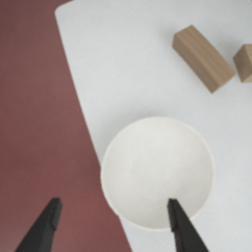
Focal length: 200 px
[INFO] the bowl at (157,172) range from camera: 25.2 cm
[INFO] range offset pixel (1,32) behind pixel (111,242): 9.0 cm
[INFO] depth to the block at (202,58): 24.2 cm
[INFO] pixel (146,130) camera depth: 24.5 cm
